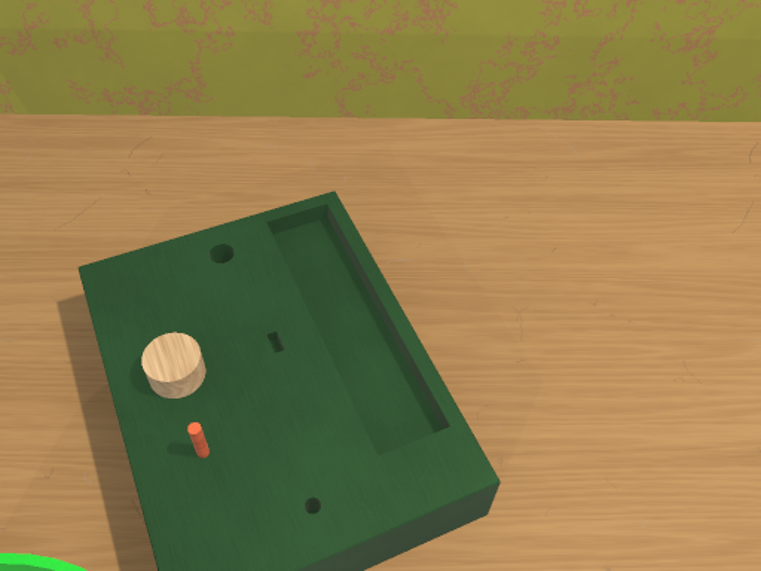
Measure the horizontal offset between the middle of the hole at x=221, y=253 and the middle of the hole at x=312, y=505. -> 13.3 centimeters.
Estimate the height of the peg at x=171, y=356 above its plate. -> 1.4 centimeters.
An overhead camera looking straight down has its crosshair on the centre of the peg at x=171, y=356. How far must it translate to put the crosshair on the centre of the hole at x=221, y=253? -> 6.7 centimeters.
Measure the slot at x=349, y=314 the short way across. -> 3.2 centimeters.
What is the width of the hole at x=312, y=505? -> 0.6 centimeters.
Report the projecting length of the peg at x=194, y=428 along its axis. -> 2.1 centimeters.
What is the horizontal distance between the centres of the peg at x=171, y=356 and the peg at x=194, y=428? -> 3.9 centimeters.
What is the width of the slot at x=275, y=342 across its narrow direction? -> 0.5 centimeters.
